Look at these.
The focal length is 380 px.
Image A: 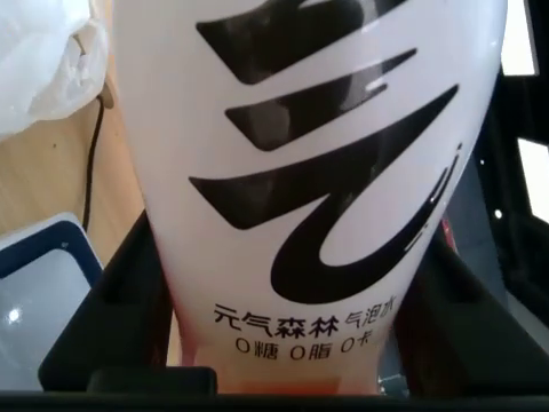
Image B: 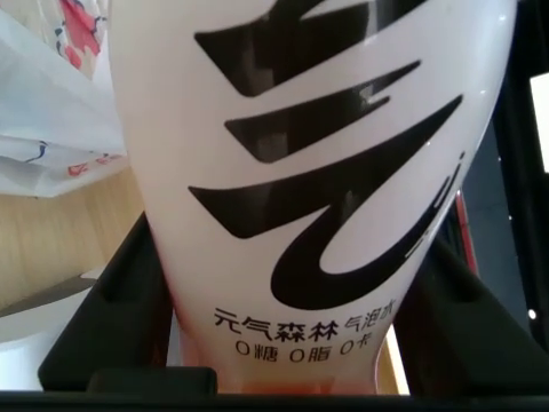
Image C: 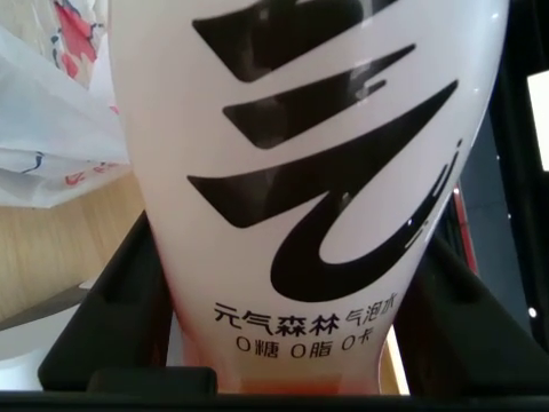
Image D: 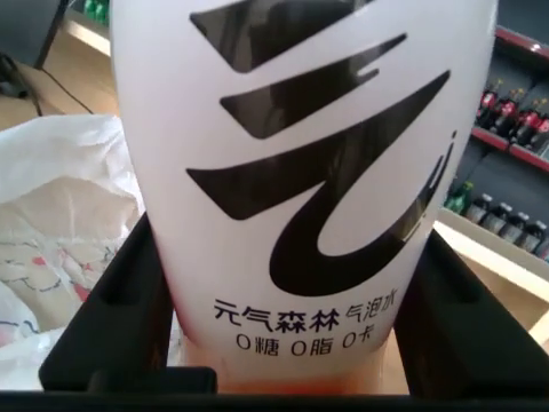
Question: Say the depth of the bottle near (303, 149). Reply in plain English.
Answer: Its depth is about 0.055 m.

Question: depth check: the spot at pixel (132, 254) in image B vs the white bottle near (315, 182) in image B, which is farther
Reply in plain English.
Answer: The spot at pixel (132, 254) in image B is the farther one.

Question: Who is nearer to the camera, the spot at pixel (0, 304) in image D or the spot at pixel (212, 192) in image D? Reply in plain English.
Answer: The spot at pixel (212, 192) in image D, by the look of it.

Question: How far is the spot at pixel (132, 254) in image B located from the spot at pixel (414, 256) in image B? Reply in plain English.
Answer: About 0.065 m, straight-line.

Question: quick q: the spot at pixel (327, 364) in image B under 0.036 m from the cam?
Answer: No.

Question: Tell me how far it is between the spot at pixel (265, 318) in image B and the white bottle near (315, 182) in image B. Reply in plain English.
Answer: Estimated: 0.032 m.

